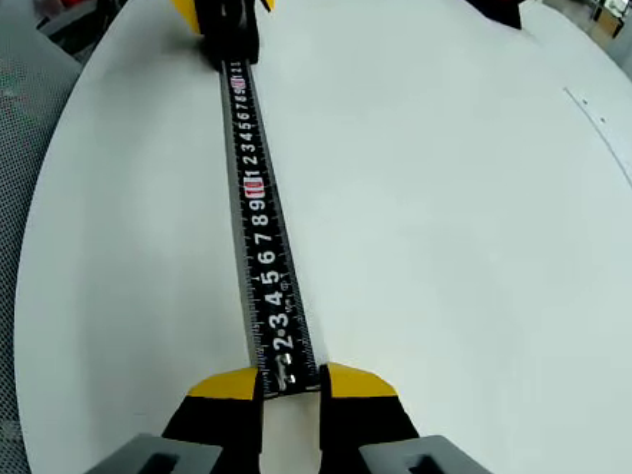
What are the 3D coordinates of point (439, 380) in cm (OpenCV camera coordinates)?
(6.0, 6.9, 12.6)

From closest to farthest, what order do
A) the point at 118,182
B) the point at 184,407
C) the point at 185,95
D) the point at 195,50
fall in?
1. the point at 184,407
2. the point at 118,182
3. the point at 185,95
4. the point at 195,50

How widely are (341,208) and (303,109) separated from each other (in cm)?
8.1

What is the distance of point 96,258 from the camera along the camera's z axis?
0.475 ft

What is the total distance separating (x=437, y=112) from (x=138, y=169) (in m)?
0.216

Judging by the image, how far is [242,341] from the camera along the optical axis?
13.2 centimetres

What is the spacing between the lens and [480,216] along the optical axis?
163mm

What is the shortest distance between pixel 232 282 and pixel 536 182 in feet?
0.700

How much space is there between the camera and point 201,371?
0.125 meters

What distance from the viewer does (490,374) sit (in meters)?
0.127

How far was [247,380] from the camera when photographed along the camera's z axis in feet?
0.289

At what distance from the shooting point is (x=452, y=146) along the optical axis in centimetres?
18.5

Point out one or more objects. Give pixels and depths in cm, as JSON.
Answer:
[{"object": "blade", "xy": [257, 212], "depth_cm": 15.1}, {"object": "case", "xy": [225, 13], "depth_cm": 18.1}]

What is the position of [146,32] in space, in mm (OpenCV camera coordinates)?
(-204, -250, 265)

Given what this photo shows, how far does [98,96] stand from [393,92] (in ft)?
0.878

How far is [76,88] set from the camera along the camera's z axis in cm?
22.2

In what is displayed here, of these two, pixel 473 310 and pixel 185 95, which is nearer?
pixel 473 310

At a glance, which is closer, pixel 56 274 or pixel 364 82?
pixel 56 274
